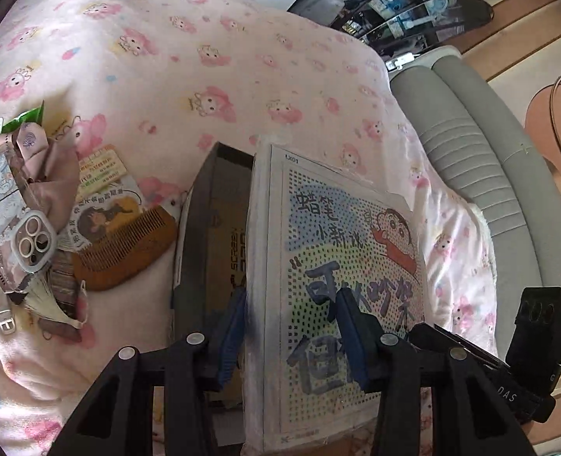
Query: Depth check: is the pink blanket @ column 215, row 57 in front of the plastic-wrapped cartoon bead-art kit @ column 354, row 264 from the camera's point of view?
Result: no
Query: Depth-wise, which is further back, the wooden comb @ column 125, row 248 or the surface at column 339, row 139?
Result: the surface at column 339, row 139
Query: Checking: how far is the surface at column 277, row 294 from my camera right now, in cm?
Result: Approximately 10.5 centimetres.
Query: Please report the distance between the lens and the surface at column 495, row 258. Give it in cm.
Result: Close to 53.4 centimetres.
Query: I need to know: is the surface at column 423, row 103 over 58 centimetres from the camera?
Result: yes
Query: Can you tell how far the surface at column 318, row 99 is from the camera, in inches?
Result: Close to 20.5 inches.
